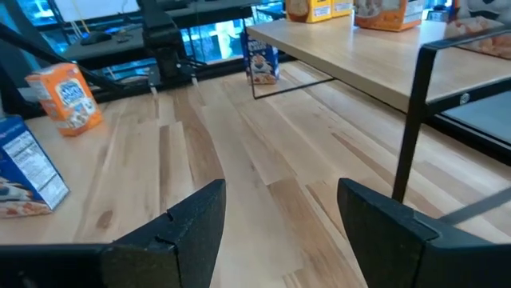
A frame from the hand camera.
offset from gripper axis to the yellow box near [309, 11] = right by 6.8 centimeters, then up by 11.0 centimeters
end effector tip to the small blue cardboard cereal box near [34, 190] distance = 35.1 centimeters
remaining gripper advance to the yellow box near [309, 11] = 37.2 centimeters
